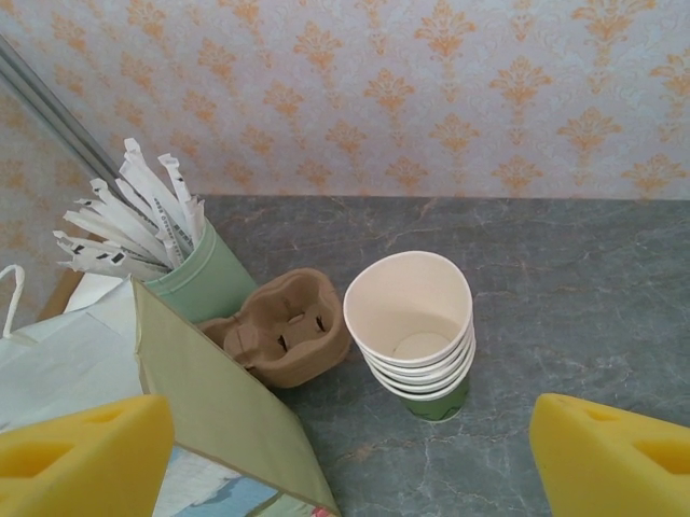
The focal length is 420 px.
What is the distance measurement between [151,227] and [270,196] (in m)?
0.251

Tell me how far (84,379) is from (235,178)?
1.543 feet

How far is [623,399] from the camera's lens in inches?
14.65

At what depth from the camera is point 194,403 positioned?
0.232 meters

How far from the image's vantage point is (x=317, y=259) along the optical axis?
22.66 inches

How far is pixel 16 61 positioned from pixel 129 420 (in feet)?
2.585

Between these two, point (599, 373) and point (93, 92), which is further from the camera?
point (93, 92)

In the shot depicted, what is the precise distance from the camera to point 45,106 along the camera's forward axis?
2.213 feet

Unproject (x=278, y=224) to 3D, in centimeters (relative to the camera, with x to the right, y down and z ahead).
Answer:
(-10.8, -4.6, 64.2)

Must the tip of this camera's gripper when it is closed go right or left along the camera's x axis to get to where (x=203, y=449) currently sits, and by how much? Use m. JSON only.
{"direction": "left", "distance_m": 0.072}

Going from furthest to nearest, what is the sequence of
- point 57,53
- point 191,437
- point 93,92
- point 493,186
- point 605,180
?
point 93,92, point 57,53, point 493,186, point 605,180, point 191,437

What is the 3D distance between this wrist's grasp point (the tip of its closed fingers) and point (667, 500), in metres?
0.056

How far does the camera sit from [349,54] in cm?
46.7

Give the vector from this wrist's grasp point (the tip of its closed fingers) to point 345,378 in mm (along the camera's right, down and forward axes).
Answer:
(-5, 99, 364)

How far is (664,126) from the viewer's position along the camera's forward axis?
0.423 m

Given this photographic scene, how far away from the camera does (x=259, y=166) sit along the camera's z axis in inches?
26.09

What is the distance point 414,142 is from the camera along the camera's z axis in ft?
1.756

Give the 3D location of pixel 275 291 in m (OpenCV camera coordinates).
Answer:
(-0.079, 0.039, 0.453)

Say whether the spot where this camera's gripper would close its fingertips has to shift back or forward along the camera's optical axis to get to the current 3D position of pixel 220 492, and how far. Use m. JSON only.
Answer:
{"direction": "forward", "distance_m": 0.132}

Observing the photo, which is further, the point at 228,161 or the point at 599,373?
the point at 228,161

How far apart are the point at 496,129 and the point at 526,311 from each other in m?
0.210

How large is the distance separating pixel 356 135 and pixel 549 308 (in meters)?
0.315

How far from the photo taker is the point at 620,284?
437 millimetres

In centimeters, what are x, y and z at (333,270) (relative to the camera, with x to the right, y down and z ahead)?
(-2.1, 2.1, 55.5)

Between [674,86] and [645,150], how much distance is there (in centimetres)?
7.4

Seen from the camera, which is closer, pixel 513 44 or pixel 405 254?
pixel 405 254

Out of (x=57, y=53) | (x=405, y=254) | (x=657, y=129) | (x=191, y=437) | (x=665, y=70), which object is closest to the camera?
(x=191, y=437)
